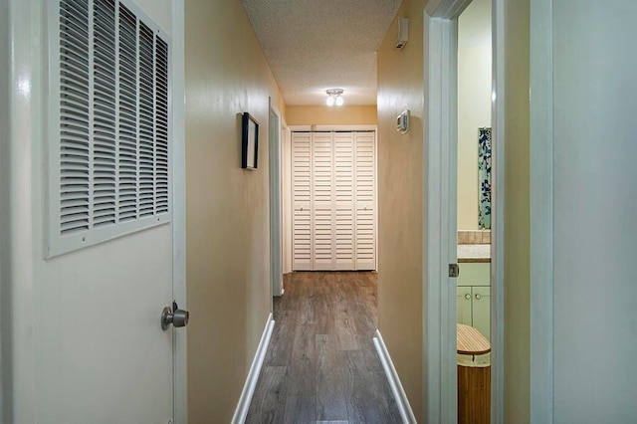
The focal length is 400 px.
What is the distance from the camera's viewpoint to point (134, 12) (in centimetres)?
88

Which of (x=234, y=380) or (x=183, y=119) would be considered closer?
(x=183, y=119)

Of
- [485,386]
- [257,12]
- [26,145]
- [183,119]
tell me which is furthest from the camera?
[257,12]

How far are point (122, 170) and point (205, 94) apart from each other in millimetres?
795

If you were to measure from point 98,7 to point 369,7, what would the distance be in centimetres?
201

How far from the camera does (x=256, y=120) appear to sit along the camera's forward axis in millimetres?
2826

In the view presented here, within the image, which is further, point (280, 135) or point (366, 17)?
point (280, 135)

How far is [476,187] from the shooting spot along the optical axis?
308 centimetres

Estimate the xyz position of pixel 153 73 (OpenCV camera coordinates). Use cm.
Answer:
(-41, -35, 101)

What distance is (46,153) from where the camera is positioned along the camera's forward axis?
0.59 m

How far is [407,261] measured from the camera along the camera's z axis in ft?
7.34

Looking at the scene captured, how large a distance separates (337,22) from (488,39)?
1.12m

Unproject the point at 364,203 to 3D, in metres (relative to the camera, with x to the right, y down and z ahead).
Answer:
(0.68, -0.12, 5.87)

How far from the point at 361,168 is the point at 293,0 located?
366 centimetres

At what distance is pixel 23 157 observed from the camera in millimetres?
536

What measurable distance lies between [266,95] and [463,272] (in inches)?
84.0

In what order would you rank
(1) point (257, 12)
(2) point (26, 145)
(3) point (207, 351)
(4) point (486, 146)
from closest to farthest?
(2) point (26, 145) < (3) point (207, 351) < (1) point (257, 12) < (4) point (486, 146)

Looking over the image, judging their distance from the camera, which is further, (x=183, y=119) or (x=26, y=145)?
(x=183, y=119)

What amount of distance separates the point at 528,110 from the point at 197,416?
143cm

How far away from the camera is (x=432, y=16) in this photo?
1703mm

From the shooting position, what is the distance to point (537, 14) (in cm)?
88

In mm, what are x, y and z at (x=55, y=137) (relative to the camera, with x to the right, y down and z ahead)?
(-402, -113, 613)

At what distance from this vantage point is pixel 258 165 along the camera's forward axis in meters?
2.97
